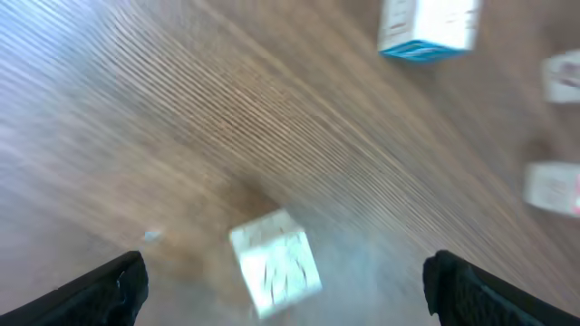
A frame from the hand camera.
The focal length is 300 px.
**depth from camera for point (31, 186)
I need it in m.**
0.116 meters

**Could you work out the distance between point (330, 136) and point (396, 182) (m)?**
0.052 meters

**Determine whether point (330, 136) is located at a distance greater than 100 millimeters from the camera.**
yes

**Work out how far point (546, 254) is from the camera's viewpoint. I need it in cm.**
23.2 centimeters

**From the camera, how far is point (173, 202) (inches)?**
5.3 inches

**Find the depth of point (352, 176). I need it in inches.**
6.4 inches

